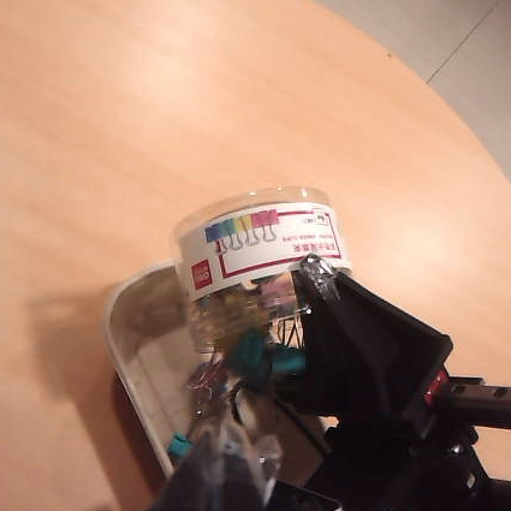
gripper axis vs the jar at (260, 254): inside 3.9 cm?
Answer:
no
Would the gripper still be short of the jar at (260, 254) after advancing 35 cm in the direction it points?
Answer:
no
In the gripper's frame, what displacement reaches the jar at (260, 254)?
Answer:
0.4 cm right, then 6.6 cm down, then 17.2 cm forward
